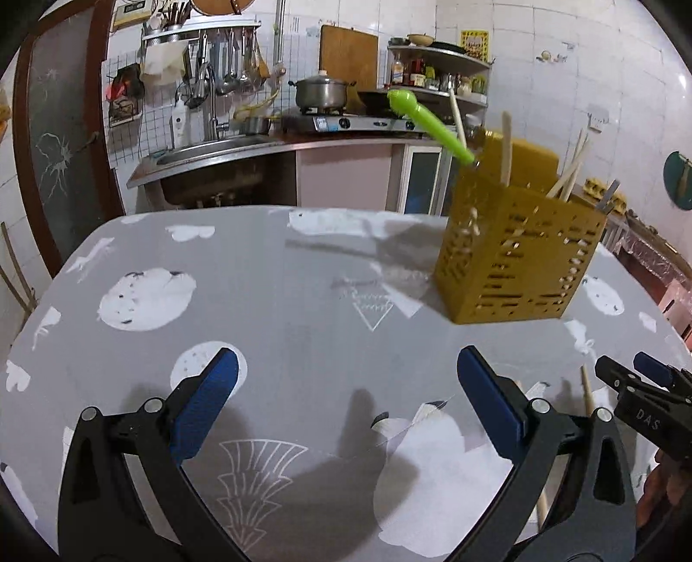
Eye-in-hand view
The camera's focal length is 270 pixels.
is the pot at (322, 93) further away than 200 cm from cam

No

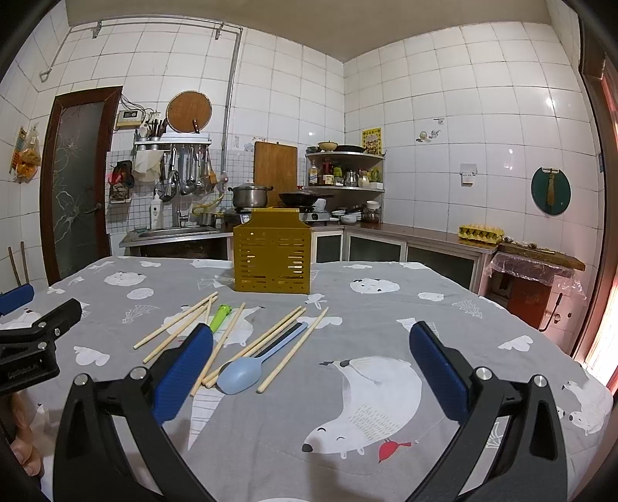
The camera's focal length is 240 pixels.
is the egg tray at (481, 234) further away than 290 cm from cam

No

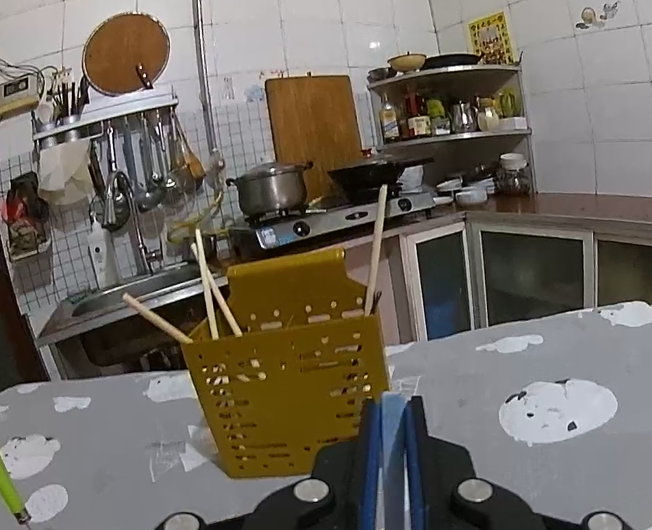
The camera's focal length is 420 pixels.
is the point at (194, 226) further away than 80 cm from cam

Yes

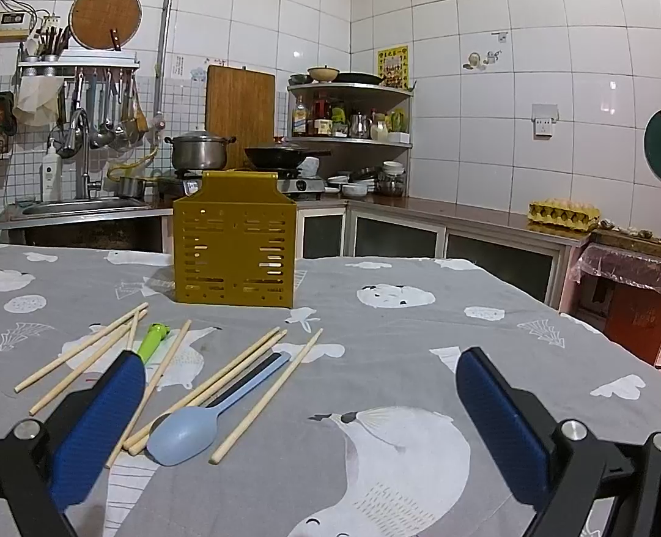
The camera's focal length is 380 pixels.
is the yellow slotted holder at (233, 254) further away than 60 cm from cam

No

